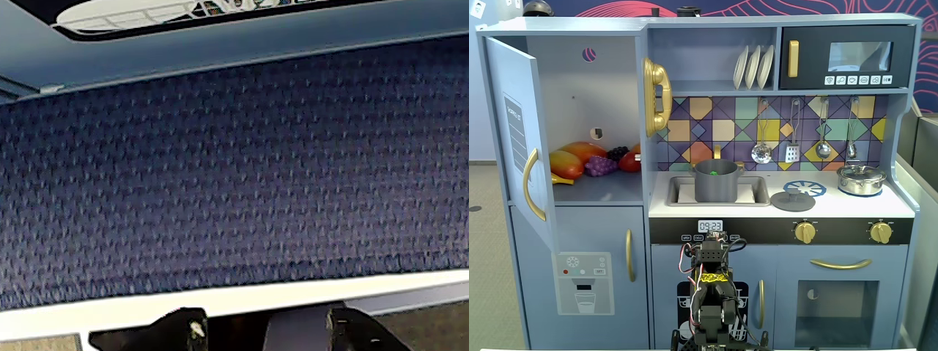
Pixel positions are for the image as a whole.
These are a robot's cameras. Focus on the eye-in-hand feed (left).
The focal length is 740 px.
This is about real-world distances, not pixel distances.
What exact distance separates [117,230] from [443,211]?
0.128 m

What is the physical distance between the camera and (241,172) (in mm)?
283

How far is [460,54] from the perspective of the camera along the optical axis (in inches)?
10.83

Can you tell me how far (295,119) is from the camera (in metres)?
0.280

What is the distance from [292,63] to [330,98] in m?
0.020

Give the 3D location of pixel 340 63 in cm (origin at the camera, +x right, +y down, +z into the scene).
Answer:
(4.0, -4.2, 27.8)

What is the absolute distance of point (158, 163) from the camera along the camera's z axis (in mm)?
284

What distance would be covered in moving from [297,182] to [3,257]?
0.120 meters

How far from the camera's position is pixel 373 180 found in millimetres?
282

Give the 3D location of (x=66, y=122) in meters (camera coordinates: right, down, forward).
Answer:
(-0.065, -0.021, 0.284)

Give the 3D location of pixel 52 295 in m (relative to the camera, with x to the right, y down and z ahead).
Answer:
(-0.073, 0.048, 0.293)

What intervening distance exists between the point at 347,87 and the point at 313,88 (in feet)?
0.042

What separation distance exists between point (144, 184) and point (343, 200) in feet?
0.252

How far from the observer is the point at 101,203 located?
0.287 meters

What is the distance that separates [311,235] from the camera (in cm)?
28.6

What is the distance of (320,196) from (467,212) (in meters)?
0.059

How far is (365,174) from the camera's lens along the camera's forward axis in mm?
282

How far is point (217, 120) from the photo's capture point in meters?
0.281
